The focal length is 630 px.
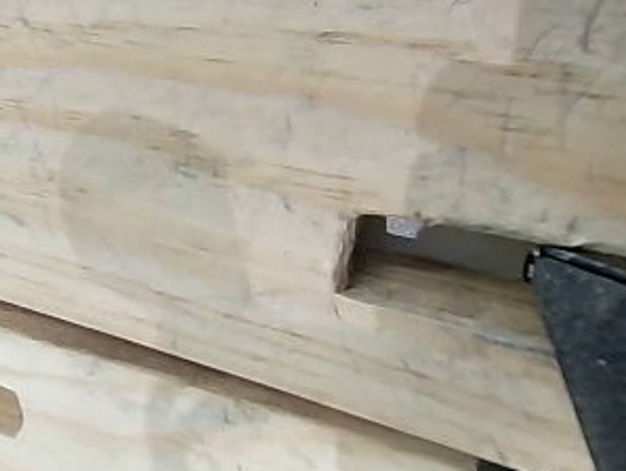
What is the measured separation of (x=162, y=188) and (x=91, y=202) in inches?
0.75

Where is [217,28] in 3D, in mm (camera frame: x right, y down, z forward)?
(-19, -42, 125)

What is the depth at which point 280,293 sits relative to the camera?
5.06 inches

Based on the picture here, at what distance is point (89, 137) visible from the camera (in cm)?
13.8

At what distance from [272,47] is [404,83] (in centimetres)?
2.6

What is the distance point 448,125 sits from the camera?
116mm

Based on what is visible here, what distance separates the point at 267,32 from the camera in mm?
122

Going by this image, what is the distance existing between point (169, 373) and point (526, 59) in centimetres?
9.5

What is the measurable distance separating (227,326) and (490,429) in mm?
53

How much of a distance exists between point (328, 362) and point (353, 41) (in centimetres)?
6.2

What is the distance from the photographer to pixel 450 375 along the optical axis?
120 millimetres

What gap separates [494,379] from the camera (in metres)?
0.118

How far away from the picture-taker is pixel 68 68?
0.453 ft

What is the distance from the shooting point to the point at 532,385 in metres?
0.116

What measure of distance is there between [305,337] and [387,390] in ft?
0.060

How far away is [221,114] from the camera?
128mm

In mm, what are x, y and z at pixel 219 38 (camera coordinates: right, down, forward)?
(-19, -39, 126)

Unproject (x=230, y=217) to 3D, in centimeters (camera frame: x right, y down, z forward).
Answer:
(-1.7, -0.4, 13.0)
